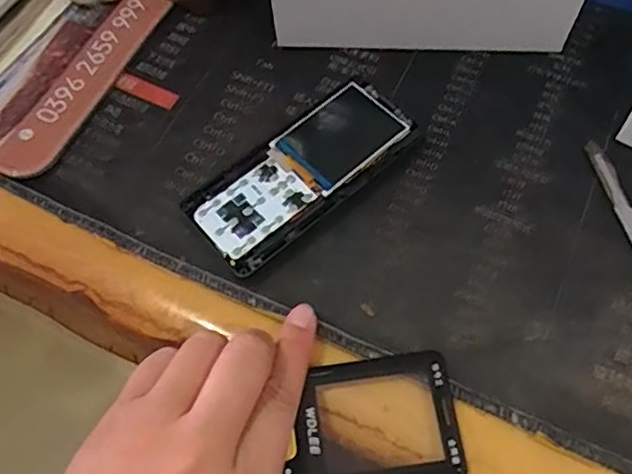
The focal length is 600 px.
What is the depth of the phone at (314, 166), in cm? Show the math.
Edge pixels: (211, 246), (392, 103)
True size parallel to the image plane ≈ 12.0 cm
Apparent size = sqrt((392 - 211)^2 + (246 - 103)^2) = 231 px
Depth = focal length * true size / apparent size = 600 * 12.0 / 231 = 31.2 cm
